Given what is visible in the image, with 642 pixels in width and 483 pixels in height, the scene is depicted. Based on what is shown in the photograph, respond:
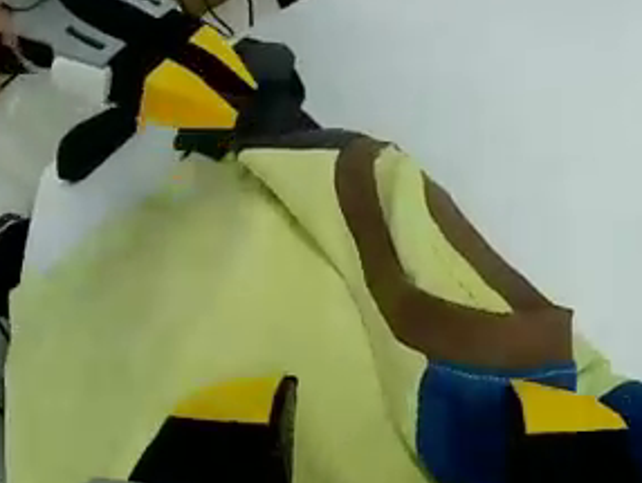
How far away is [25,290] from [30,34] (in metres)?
0.22

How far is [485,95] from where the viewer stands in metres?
0.26

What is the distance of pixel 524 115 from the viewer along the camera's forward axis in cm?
23.6

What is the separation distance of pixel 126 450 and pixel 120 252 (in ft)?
0.48

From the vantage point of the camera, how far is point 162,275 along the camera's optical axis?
26.8 centimetres

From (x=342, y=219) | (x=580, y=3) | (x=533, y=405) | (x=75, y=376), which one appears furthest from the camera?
(x=580, y=3)

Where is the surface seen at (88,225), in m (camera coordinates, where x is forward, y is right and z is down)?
(0.353, -0.190, -0.006)

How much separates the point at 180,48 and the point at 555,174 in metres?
0.20

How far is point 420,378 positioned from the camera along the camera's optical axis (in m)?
0.15

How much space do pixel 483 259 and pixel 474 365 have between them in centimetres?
4.3

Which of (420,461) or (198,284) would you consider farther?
(198,284)

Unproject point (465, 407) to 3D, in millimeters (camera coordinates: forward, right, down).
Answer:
(134, 42, 52)

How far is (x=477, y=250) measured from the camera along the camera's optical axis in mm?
170

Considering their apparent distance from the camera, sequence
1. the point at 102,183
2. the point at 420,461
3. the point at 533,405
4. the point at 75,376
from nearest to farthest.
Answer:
the point at 533,405 < the point at 420,461 < the point at 75,376 < the point at 102,183

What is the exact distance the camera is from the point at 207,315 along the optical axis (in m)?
0.23

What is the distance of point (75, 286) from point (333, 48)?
280mm

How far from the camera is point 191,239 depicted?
277 millimetres

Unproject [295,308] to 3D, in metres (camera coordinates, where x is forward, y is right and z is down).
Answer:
(0.210, -0.012, 0.030)

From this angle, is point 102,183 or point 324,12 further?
point 324,12

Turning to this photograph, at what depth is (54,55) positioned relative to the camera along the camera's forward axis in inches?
7.80

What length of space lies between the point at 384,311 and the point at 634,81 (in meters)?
0.20

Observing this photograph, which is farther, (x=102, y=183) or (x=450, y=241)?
(x=102, y=183)

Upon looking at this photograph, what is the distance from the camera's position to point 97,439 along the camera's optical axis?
210 mm
